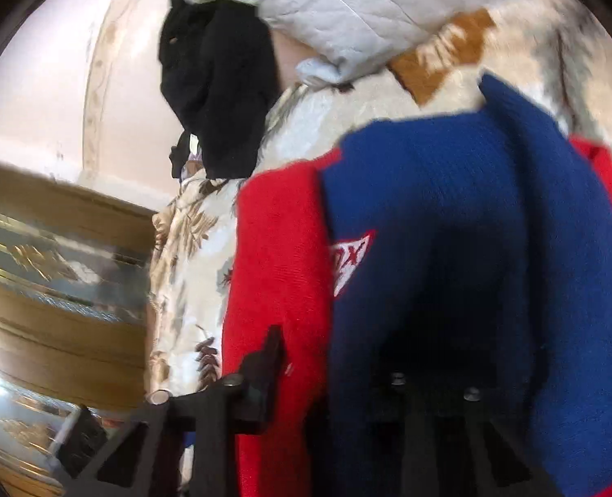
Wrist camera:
How much more depth does pixel (208, 278) have than pixel (370, 184)? (Unit: centimeters)
23.1

Of the two, pixel (199, 315) and pixel (167, 408), which is closest to the camera?
pixel (167, 408)

Depth reading at pixel (493, 290)? (Unit: centimeters)
8.4

How far does pixel (421, 136) lie from the point of view of this shot? (Unit: centimeters)
12.4

Need depth of pixel (300, 159) from the camera. (Unit: centimeters)
26.3

